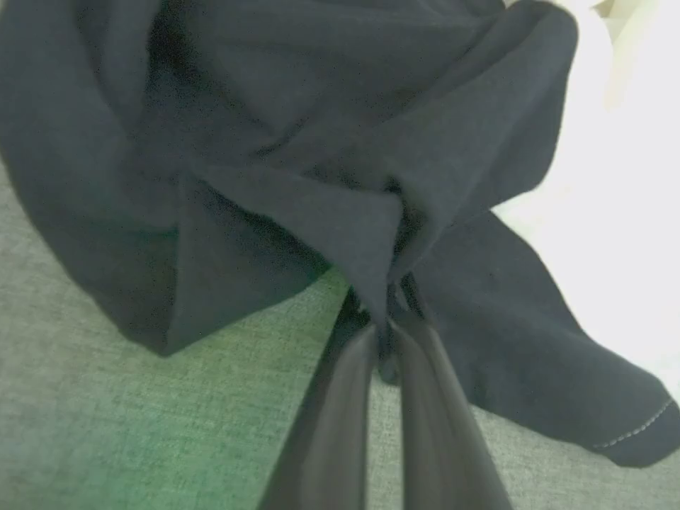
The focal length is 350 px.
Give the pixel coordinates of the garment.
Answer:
(237, 142)

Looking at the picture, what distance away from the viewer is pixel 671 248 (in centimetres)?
16.1

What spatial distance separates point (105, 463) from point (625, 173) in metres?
0.235

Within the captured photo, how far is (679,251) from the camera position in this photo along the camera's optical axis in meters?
0.162

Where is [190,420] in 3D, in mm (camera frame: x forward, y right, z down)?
(103, -42, 47)

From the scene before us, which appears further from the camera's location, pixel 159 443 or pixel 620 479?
pixel 620 479

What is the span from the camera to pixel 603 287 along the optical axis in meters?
0.150

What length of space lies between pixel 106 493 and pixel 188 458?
0.068 ft

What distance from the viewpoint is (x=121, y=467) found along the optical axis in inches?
3.81

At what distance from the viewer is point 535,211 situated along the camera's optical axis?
0.148 meters

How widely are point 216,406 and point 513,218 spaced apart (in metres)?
0.132

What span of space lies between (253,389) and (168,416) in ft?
0.078

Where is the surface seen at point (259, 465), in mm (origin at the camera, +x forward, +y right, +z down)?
(103, -23, 60)

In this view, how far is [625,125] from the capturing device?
0.540 ft

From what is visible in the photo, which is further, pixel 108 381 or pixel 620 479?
pixel 620 479

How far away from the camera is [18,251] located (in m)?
0.100

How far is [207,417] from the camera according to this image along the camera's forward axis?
104 mm
